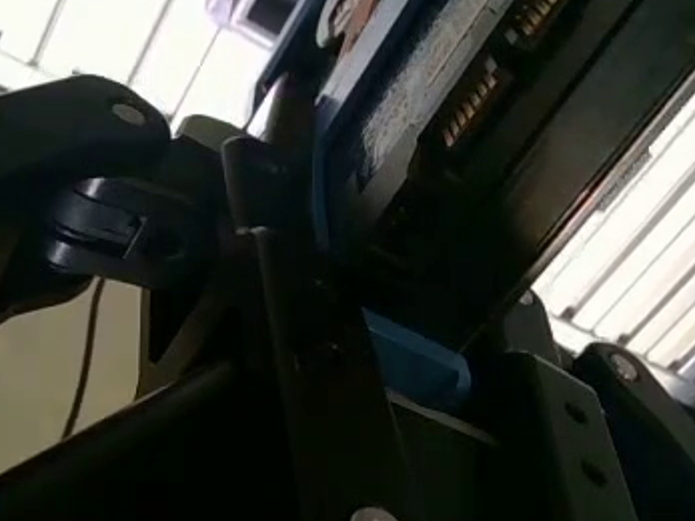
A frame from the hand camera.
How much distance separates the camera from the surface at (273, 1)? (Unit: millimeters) 316 mm
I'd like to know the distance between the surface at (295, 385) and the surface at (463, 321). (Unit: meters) 0.039 m
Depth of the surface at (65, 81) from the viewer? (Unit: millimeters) 108 mm
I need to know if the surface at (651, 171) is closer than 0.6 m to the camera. Yes
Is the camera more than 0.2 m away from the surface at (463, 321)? No
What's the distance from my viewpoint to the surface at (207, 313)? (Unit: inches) 3.9 in
